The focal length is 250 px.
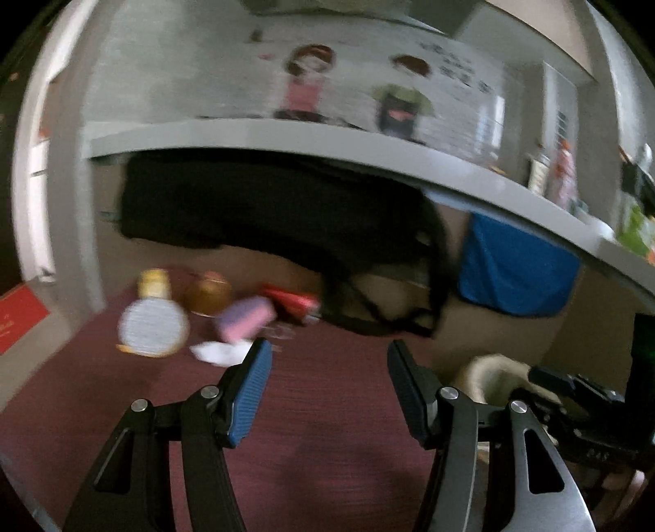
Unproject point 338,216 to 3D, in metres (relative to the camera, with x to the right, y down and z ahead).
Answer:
(0.017, -0.092, 0.382)

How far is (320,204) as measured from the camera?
38.2 centimetres

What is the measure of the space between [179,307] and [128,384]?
0.624ft

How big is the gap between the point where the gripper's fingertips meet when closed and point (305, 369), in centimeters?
23.3

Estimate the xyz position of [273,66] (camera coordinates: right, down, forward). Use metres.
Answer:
(-0.222, -0.860, 0.745)

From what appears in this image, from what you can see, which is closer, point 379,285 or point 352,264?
point 352,264

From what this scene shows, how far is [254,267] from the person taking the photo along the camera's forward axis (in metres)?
0.469

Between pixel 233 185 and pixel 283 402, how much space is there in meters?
0.347

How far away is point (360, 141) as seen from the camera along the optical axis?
340 millimetres

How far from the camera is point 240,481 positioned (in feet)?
0.563

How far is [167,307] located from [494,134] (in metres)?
1.206

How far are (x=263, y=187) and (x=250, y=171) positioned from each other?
1.58 inches

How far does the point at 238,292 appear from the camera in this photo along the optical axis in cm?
49.0

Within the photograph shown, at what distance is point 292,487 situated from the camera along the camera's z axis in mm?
179

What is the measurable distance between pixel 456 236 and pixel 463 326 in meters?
0.192

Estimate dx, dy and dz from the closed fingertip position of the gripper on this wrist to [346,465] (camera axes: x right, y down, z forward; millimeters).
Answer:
(20, 167, 81)

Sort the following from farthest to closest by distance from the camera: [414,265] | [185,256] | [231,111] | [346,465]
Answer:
[231,111], [185,256], [414,265], [346,465]

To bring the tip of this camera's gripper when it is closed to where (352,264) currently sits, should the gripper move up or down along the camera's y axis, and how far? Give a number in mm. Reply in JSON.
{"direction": "up", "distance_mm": 54}

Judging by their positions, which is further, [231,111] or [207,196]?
[231,111]

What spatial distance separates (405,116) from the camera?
0.786m

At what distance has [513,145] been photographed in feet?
2.447

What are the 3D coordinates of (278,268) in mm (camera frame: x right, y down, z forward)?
(-93, -14, 463)

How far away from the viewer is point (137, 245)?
1.598 feet

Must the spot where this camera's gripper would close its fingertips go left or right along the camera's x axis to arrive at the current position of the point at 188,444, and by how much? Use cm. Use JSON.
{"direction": "left", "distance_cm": 3.8}

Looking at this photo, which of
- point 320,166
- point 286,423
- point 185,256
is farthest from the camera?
point 185,256

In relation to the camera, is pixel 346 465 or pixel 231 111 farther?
pixel 231 111

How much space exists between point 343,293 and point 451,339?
255 millimetres
